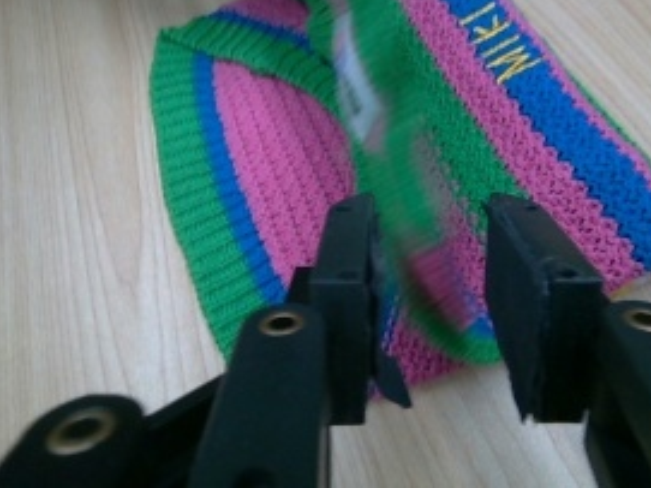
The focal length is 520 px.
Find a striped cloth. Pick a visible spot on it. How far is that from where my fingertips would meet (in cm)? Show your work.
Where the fingertips would meet: at (429, 239), depth ≈ 11.2 cm
Striped cloth: at (315, 121), depth ≈ 18.3 cm
Ahead = object depth - fingertip depth = 18.3 - 11.2 = 7.1 cm
Right of the fingertips ≈ -3.4 cm
Down from the fingertips ≈ -3.6 cm
Straight-line distance = sqrt(ahead^2 + right^2 + down^2) = sqrt(7.1^2 + (-3.4)^2 + (-3.6)^2) = 8.7 cm
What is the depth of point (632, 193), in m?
0.14
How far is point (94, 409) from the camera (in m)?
0.06
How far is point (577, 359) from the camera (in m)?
0.07
